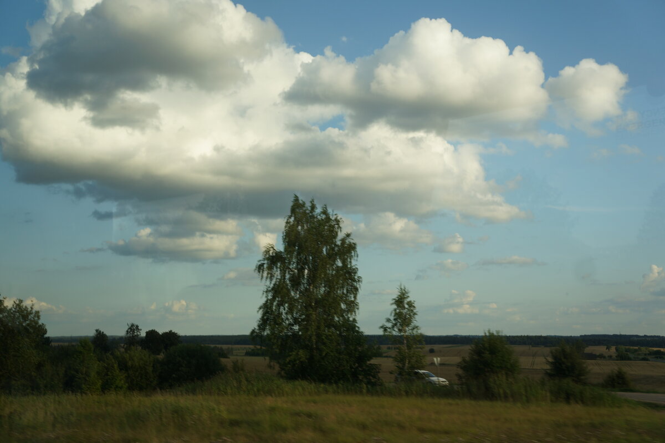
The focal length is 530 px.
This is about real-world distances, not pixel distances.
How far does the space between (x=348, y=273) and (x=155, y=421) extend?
24.9 m

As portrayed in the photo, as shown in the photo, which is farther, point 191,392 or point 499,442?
point 191,392

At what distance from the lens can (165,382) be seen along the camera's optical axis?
64.4 m

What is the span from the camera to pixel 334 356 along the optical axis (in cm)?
3481

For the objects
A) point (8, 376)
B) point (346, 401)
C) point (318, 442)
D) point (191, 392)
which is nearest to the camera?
point (318, 442)

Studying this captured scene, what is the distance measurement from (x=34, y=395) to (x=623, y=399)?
2595 cm

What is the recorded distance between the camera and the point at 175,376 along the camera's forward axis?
6425cm

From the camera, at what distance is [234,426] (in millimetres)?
13180

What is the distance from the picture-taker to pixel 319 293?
119 feet

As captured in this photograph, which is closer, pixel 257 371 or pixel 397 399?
pixel 397 399

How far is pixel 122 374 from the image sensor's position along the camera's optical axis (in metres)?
59.9

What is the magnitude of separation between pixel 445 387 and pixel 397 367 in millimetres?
8175

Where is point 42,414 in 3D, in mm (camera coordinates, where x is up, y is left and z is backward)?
(-5358, 8072, -14695)

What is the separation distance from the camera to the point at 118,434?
39.2ft

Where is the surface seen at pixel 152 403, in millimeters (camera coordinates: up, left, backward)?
(-5837, 5783, -16984)

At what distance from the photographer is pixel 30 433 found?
12664 millimetres

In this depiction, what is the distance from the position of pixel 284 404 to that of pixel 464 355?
1703 cm

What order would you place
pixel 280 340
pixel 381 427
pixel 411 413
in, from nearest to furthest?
pixel 381 427
pixel 411 413
pixel 280 340

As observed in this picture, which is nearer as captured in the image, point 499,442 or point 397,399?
point 499,442

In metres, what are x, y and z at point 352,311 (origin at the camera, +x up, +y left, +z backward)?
(-6.36, -1.39, -37.31)

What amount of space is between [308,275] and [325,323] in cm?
349

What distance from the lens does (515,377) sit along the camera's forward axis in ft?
84.4

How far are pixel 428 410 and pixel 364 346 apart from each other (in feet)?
64.7
